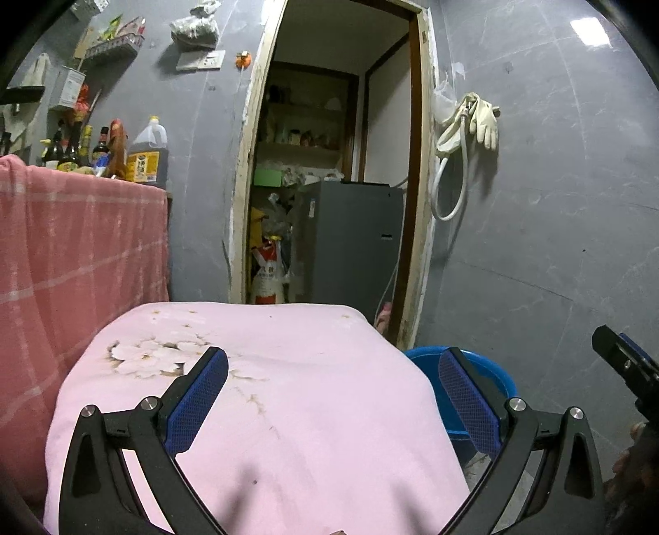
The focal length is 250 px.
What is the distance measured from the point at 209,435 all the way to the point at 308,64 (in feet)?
8.295

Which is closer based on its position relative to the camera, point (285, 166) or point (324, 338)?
point (324, 338)

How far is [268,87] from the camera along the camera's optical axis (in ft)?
5.524

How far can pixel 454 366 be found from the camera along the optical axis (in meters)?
0.090

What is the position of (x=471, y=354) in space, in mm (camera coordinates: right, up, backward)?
(320, -177, -493)

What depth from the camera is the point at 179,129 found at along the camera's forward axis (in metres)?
0.606

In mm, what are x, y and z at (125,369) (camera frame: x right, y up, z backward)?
(-235, -105, -203)

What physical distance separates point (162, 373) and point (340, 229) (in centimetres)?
110.9

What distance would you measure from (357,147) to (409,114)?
74.9 centimetres

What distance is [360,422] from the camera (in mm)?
206

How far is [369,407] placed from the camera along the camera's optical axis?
0.228 meters

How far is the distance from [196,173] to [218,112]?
222mm

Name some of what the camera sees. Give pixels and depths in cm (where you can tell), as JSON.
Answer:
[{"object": "pink flowered cloth", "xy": [264, 395], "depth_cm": 21.9}, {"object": "red checked cloth", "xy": [74, 264]}, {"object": "grey appliance", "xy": [354, 243], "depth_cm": 129.5}, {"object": "bucket", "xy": [491, 374]}, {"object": "hose", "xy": [465, 164], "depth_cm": 77.9}, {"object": "doorway", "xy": [330, 185], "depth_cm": 117.1}]

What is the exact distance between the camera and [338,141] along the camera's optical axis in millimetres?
1995

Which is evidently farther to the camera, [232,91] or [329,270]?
[329,270]

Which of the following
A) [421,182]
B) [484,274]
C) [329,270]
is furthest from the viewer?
[329,270]

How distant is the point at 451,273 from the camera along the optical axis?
3.235 ft

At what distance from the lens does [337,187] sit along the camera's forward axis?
118.6 cm
